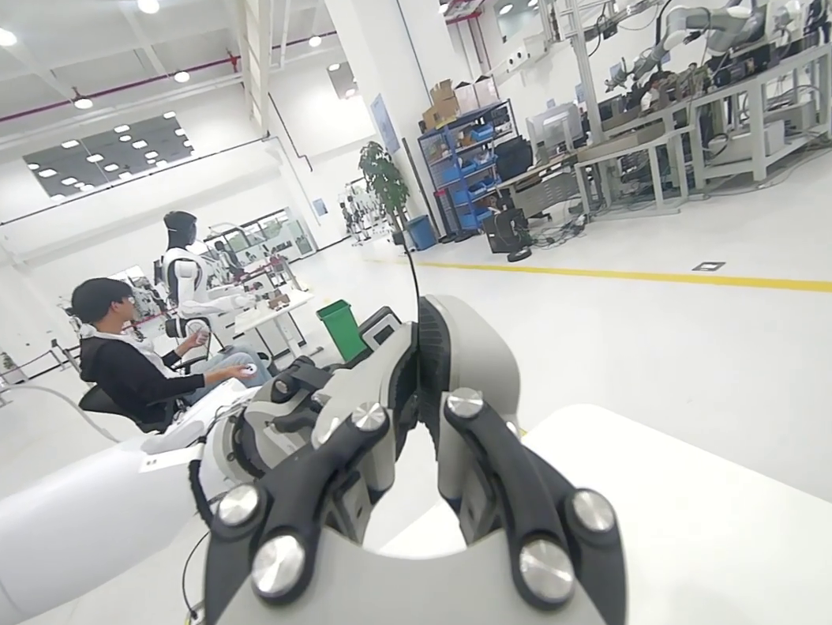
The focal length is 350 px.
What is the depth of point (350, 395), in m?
0.094
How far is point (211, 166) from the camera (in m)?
6.294
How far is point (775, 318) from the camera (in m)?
1.505
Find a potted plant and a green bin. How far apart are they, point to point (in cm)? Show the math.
Potted plant: pixel (383, 178), depth ≈ 540.8 cm
Green bin: pixel (338, 318), depth ≈ 266.0 cm
Gap in the image plane ≈ 214.5 cm
Depth gap = 540.8 - 266.0 = 274.8 cm
Straight-line distance = √(gap in the image plane² + depth gap²) = √(214.5² + 274.8²) = 348.6 cm
